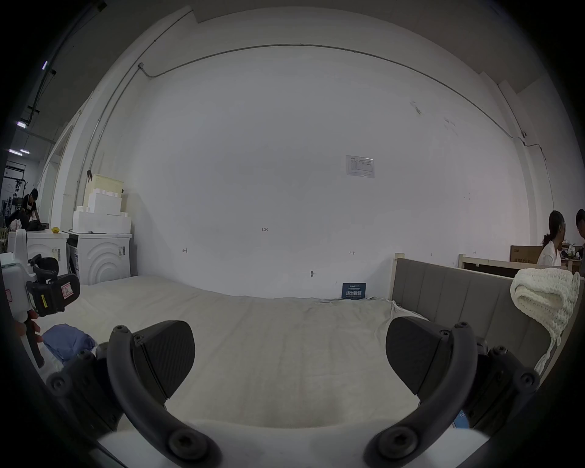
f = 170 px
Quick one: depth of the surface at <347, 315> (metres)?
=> I'd say 0.83 metres.
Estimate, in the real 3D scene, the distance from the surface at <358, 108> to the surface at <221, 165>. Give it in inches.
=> Looks like 50 inches.
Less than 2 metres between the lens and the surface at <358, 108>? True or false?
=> true
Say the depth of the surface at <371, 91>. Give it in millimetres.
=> Somewhere near 1182 millimetres.
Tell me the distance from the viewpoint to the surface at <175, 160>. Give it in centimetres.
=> Close to 121 centimetres.
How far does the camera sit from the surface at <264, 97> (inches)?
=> It's about 47 inches away.
